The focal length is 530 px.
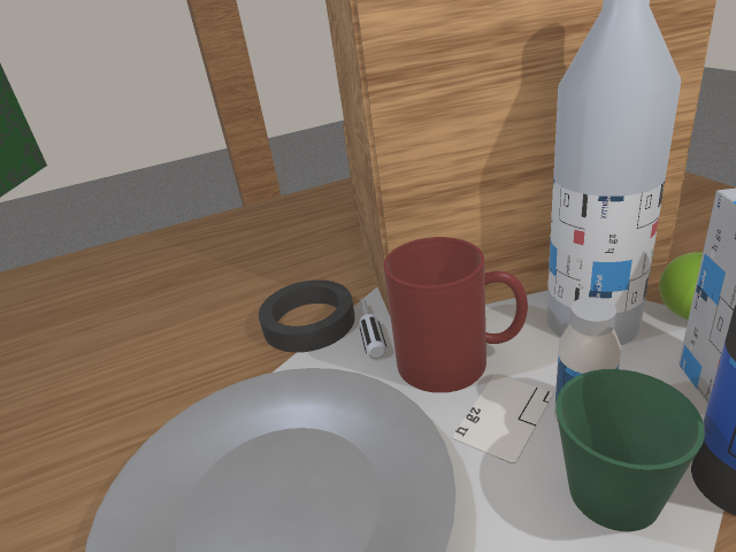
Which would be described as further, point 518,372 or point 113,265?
point 113,265

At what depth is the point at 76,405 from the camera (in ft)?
1.750

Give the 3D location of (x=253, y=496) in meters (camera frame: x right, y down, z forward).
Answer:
(-0.087, 0.168, 0.408)

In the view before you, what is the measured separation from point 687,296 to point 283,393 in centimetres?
38.0

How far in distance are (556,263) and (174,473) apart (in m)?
0.377

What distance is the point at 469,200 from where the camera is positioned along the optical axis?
1.710 ft

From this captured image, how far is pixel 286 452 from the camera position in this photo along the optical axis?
1.446 ft

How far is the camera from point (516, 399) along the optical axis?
462mm

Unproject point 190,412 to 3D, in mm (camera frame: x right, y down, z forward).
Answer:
(-156, 120, 471)

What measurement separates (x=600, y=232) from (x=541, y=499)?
0.217 metres

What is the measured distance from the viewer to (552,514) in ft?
1.208

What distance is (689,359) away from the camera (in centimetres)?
45.2

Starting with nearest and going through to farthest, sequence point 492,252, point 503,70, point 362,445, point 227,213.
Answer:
1. point 362,445
2. point 503,70
3. point 492,252
4. point 227,213

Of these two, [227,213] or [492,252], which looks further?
[227,213]

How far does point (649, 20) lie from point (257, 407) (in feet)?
1.431

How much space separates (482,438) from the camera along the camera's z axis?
0.431 m

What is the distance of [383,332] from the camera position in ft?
1.864
